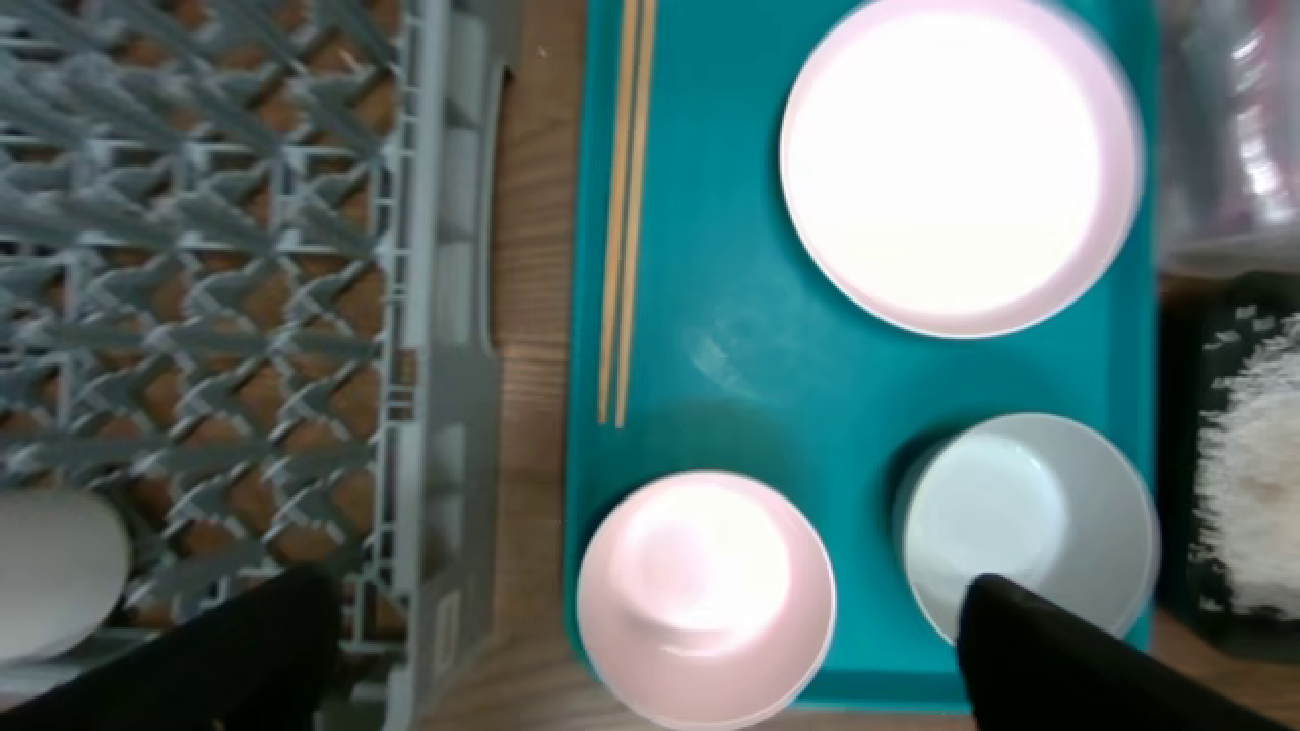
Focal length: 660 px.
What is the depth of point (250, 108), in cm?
35.2
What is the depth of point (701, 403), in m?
0.355
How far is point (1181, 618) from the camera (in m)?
0.342
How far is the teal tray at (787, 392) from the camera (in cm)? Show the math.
Real size ≈ 30.4 cm
Opposite edges: (571, 341), (1153, 368)
Size in pixels = √((1153 − 571)² + (368 − 341)²) = 583 px
Depth = focal length × real size ÷ size in pixels = 660 × 30.4 ÷ 583 = 34.4 cm
